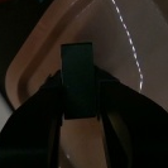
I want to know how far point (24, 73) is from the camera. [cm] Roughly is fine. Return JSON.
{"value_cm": 17}
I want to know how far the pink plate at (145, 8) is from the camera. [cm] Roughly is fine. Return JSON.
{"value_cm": 17}
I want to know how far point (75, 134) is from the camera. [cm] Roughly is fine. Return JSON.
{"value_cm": 19}
